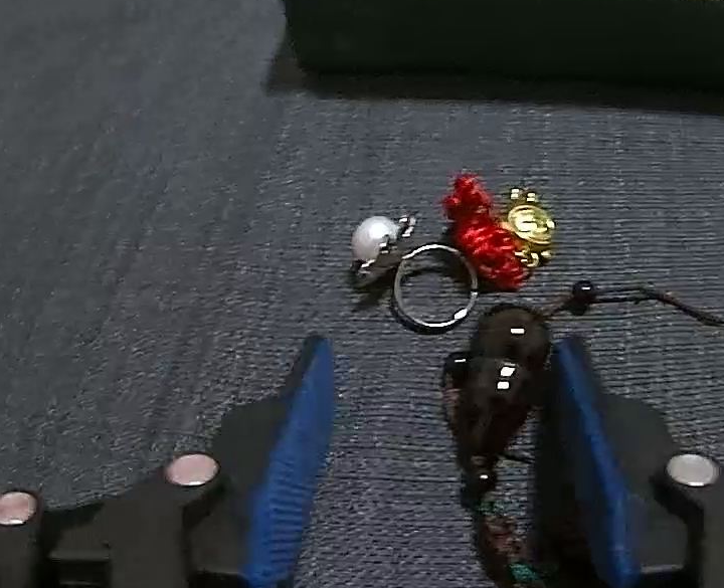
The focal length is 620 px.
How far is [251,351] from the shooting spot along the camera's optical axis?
0.137 metres

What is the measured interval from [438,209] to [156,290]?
0.073m

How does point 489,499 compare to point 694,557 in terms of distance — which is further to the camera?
point 489,499

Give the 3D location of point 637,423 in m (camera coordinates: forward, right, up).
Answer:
(0.088, 0.041, -0.021)

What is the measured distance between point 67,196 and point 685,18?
7.22 inches

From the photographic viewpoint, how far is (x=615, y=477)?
7.7 cm

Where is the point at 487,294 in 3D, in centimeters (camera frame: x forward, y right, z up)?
(13.8, 2.8, 0.0)

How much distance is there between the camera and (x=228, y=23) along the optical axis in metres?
0.203

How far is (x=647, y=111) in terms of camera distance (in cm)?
16.2

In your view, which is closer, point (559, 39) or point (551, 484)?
point (551, 484)

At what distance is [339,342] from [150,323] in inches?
1.82

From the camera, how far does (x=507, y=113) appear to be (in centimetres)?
16.7

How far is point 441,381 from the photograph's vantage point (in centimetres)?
12.9

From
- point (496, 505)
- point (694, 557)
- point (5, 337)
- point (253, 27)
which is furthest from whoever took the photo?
point (253, 27)

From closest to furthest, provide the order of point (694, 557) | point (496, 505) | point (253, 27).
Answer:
point (694, 557) < point (496, 505) < point (253, 27)

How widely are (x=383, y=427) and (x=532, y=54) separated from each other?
0.366 feet

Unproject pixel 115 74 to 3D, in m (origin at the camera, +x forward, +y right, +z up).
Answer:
(0.194, -0.088, 0.072)

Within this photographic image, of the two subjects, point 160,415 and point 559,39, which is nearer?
point 160,415

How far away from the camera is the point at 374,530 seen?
114mm

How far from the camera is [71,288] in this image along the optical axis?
0.150 meters

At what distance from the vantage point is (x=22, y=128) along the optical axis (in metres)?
0.187

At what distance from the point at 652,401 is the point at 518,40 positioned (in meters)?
0.104

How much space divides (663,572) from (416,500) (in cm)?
6.0
